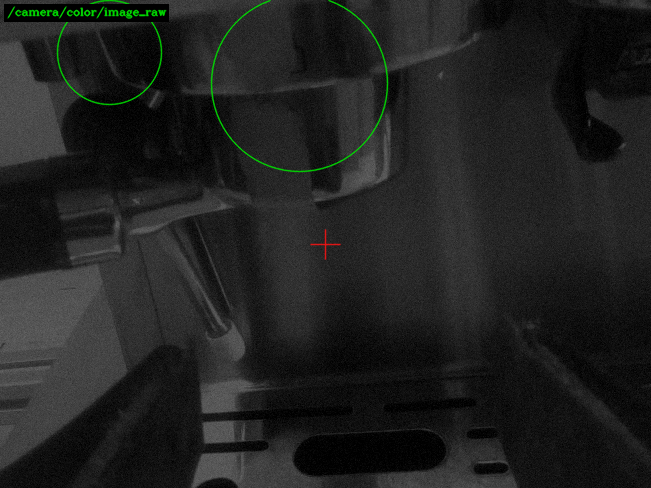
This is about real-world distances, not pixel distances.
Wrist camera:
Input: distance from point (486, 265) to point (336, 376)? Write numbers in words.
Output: eight centimetres
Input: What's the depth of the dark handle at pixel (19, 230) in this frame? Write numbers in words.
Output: fourteen centimetres
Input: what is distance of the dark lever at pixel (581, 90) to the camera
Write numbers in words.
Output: fifteen centimetres
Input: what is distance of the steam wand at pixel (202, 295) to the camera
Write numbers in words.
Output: twenty-four centimetres
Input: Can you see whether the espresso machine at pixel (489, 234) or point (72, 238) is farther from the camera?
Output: the espresso machine at pixel (489, 234)
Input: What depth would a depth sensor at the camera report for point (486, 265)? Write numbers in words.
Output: twenty-four centimetres
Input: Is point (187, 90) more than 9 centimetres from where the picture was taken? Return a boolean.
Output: true
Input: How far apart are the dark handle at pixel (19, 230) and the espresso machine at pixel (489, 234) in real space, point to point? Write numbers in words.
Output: sixteen centimetres
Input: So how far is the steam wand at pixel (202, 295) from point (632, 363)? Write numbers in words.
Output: seventeen centimetres
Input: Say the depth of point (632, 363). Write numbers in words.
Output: twenty-five centimetres
